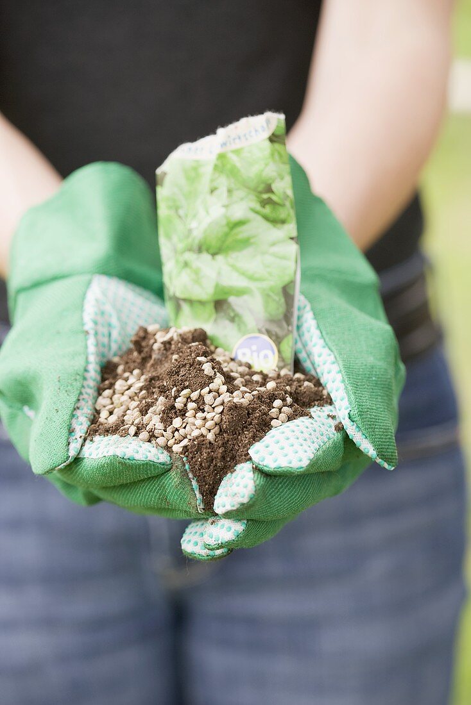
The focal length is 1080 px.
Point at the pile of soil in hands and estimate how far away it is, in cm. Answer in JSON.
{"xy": [197, 401], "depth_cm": 58.1}
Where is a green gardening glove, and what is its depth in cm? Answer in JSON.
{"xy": [348, 380], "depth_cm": 58.3}
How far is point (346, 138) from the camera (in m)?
0.738
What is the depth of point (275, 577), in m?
0.794
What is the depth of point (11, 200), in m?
0.711
